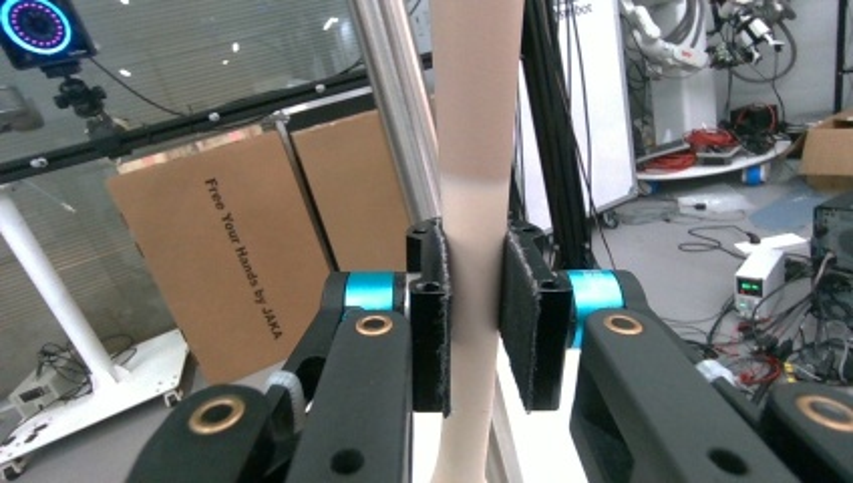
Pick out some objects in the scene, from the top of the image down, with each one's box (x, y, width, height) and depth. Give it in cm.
- silver metal pole: [350, 0, 91, 223]; 14.0 cm
- whiteboard: [519, 0, 117, 229]; 219.7 cm
- brown cardboard box: [292, 111, 118, 161]; 182.6 cm
- red cable: [684, 129, 54, 24]; 252.1 cm
- brown cardboard box: [109, 133, 219, 249]; 173.0 cm
- red cable: [642, 151, 54, 20]; 257.0 cm
- white metal stand: [0, 185, 189, 292]; 200.9 cm
- silver metal pole: [0, 185, 121, 205]; 168.5 cm
- white power supply box: [734, 248, 51, 72]; 132.5 cm
- white power supply box: [8, 358, 79, 61]; 188.8 cm

